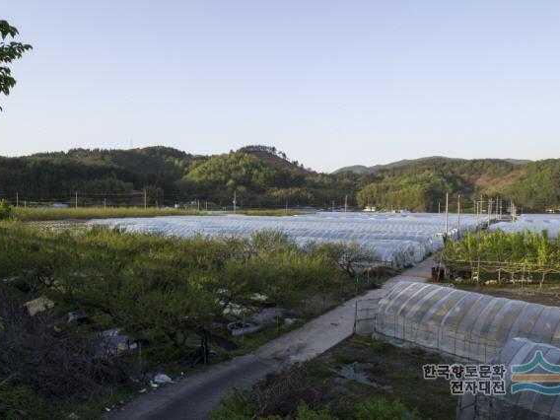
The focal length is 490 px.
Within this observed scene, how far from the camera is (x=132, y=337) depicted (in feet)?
51.0

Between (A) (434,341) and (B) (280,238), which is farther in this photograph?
(B) (280,238)

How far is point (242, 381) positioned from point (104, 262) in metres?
8.30

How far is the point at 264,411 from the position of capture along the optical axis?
8.92 metres

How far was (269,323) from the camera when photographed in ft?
64.4

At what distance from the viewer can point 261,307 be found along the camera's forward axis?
69.7ft

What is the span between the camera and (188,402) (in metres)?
12.1

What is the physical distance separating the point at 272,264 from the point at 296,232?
983 inches

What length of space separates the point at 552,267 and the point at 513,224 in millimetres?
30049

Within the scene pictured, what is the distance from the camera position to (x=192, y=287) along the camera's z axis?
15878 millimetres

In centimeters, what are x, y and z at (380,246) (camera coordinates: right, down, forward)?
(728, 269, 3554)

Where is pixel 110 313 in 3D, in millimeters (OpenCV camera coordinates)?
(-5343, 3257, 15352)

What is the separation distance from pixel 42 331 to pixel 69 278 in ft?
10.7

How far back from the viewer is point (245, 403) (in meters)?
9.26

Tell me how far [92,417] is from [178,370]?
11.5 feet

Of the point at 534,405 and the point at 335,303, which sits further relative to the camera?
the point at 335,303

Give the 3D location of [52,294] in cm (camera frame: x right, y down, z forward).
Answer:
(-769, 285, 1642)

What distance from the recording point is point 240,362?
50.5 ft

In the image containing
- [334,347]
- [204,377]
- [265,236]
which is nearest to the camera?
[204,377]

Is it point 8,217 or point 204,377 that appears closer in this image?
point 204,377

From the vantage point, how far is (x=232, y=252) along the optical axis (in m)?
26.8

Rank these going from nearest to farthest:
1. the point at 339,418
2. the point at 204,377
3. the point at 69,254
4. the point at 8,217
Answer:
the point at 339,418 → the point at 204,377 → the point at 69,254 → the point at 8,217

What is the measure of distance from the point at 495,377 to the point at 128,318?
9.86m
